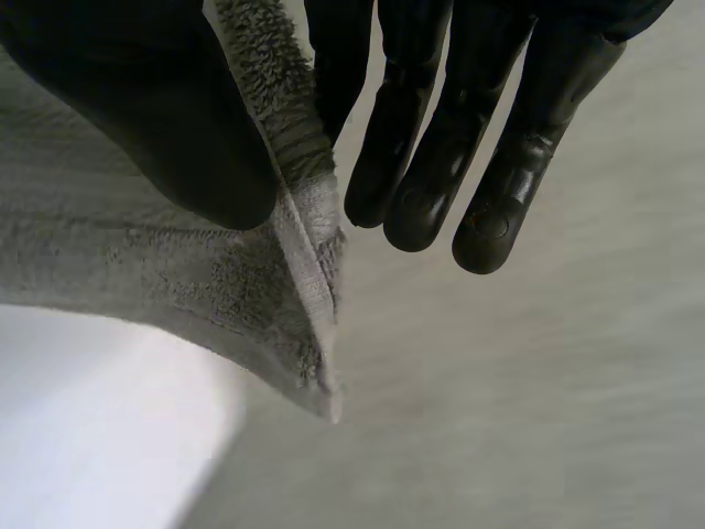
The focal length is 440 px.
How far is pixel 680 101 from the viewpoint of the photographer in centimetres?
50.7

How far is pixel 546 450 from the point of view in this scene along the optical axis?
0.62m

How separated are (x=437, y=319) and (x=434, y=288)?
0.145 ft

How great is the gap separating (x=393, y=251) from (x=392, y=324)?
0.10 m

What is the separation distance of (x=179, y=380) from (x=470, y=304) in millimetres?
397

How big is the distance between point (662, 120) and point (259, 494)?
0.77 meters

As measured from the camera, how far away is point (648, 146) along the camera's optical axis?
52.1cm

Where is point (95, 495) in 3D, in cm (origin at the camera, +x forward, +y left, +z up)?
(38.6, 22.8, -21.1)

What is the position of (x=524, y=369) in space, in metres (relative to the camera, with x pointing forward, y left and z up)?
(0.596, -0.243, -0.150)

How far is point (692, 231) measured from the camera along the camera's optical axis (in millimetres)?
537

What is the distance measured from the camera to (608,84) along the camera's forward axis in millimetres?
510

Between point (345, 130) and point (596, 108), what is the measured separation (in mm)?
305

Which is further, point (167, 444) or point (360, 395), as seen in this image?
point (360, 395)

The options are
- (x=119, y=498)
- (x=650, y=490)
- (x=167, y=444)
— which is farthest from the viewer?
(x=650, y=490)

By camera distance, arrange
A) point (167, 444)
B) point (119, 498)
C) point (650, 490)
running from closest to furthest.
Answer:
1. point (119, 498)
2. point (167, 444)
3. point (650, 490)

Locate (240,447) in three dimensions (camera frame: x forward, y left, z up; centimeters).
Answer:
(67.5, 16.9, -29.2)

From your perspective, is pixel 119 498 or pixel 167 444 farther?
pixel 167 444

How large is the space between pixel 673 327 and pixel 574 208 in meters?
0.21

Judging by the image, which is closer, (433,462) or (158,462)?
(158,462)

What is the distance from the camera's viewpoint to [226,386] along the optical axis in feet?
2.14

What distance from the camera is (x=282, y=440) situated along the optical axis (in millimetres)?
663

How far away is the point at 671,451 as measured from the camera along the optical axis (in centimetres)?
59.8

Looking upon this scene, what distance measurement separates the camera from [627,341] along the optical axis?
1.879 ft
